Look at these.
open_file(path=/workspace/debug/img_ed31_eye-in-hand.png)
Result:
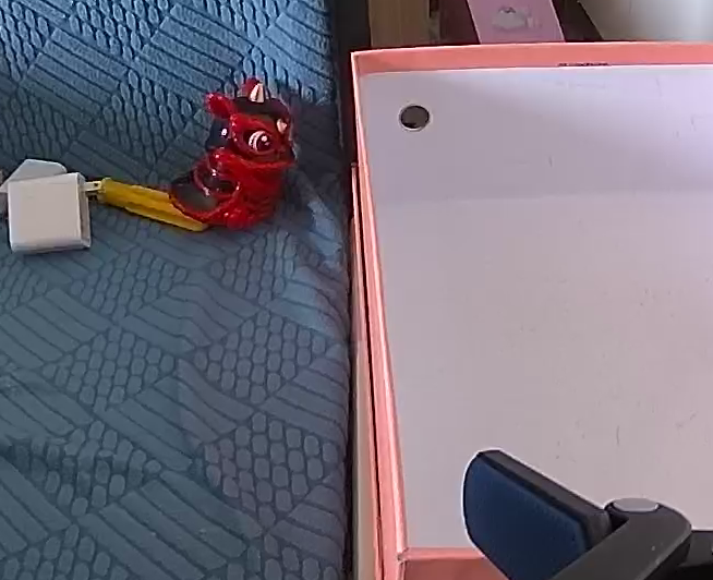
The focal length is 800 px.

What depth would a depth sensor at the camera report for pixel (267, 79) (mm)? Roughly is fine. About 541 mm
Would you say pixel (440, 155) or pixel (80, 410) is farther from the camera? Pixel (440, 155)
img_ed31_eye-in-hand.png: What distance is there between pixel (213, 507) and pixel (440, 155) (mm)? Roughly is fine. About 282 mm
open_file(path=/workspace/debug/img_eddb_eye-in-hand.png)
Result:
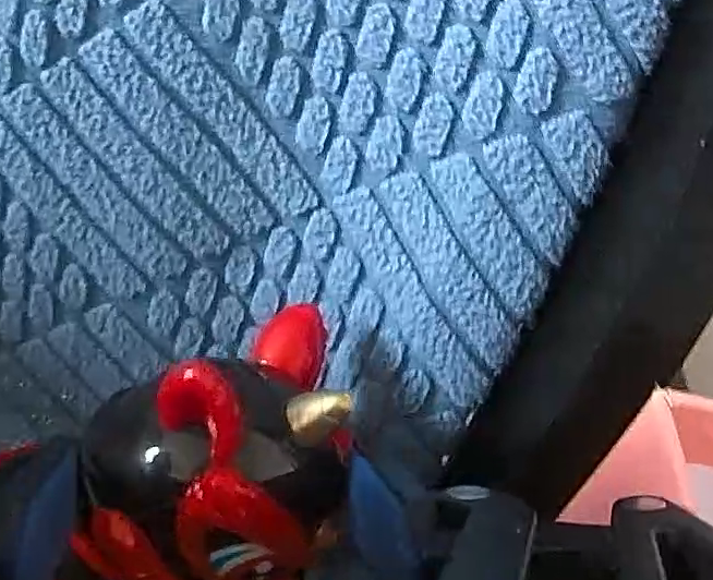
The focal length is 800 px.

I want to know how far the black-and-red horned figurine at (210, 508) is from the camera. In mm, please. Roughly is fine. About 116 mm
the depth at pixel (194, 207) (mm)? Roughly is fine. About 190 mm
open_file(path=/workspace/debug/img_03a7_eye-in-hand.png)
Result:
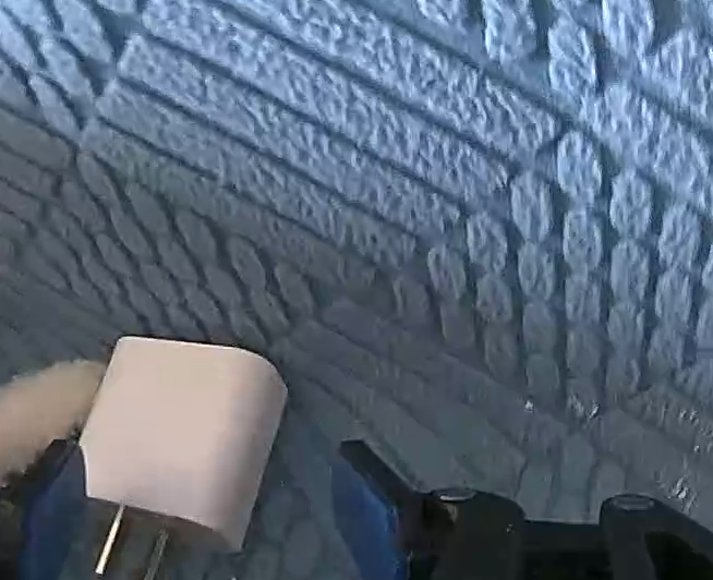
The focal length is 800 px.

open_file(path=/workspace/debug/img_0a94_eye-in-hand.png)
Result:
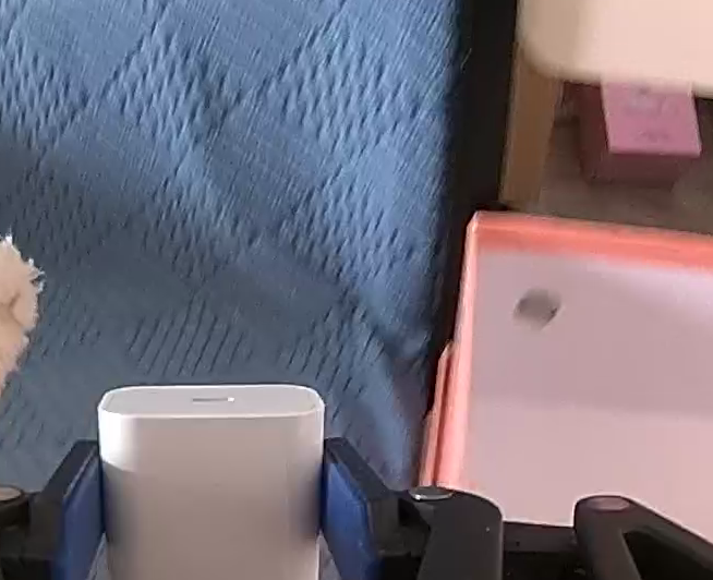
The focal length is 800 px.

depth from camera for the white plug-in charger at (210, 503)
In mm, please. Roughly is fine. About 117 mm
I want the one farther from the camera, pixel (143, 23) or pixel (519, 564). Pixel (143, 23)
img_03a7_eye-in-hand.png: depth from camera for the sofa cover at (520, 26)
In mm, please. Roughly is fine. About 86 mm
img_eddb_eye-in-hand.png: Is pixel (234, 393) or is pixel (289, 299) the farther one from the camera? Pixel (289, 299)
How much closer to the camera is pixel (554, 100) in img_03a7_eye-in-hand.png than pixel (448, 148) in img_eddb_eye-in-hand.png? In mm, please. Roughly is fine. 78 mm
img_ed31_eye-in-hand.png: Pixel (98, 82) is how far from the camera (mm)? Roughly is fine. About 529 mm
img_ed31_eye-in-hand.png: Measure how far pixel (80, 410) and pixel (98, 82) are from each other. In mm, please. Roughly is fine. About 243 mm
